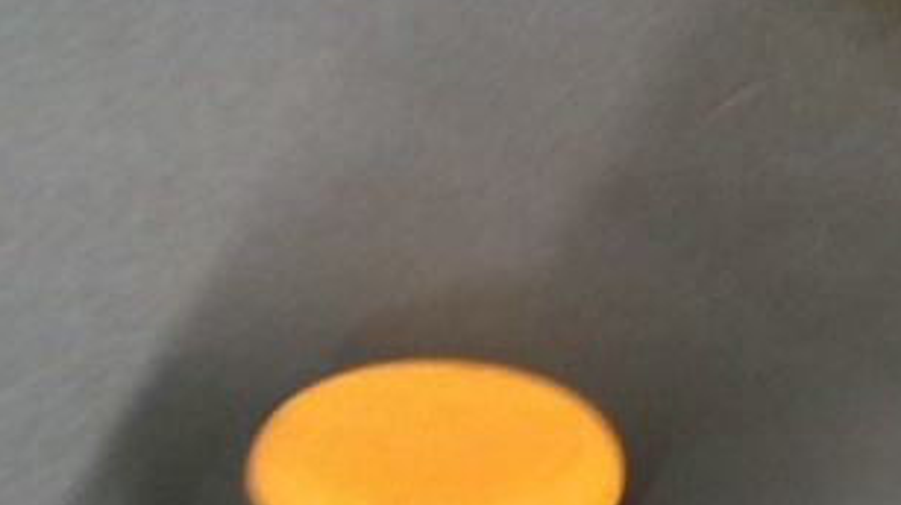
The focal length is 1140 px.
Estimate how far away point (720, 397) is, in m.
0.145
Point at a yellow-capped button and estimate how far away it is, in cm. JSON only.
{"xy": [432, 474], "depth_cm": 11.7}
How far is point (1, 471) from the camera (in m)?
0.136
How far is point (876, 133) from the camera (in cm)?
13.5
